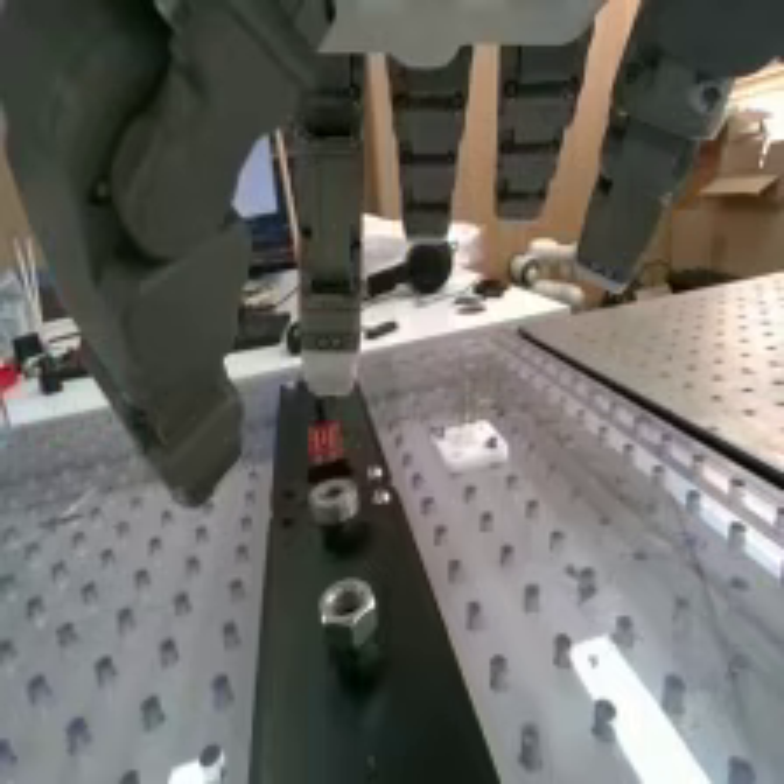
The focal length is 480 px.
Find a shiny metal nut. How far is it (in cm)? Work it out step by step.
Location: (348, 607)
Edge pixels: (320, 614), (376, 614)
Apparent size = 376 - 320 = 56 px
True size ~ 1.9 cm
Depth = focal length * true size / apparent size = 480 * 1.9 / 56 = 16.3 cm
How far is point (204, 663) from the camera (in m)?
0.189
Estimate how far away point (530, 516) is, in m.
0.242
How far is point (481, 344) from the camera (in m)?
0.499
